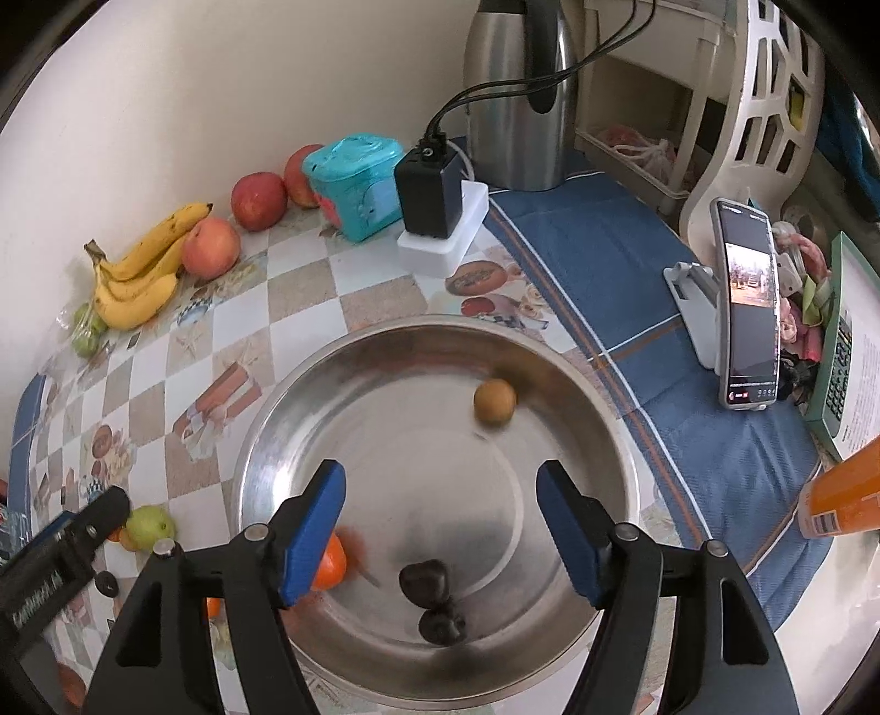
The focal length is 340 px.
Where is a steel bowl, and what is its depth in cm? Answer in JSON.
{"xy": [264, 440], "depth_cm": 19.3}
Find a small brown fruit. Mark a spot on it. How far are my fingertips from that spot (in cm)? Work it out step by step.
Where the fingertips would meet: at (441, 471), depth: about 12.9 cm
Small brown fruit: at (494, 402), depth: about 20.1 cm
Forward = object depth - fingertip depth = 20.1 - 12.9 = 7.2 cm
Right of the fingertips: about 3.2 cm
Down from the fingertips: about -2.2 cm
Total distance = sqrt(forward^2 + right^2 + down^2) = sqrt(7.2^2 + 3.2^2 + (-2.2)^2) = 8.2 cm
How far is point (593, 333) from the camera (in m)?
0.24
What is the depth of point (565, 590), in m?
0.16
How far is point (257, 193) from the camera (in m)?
0.30
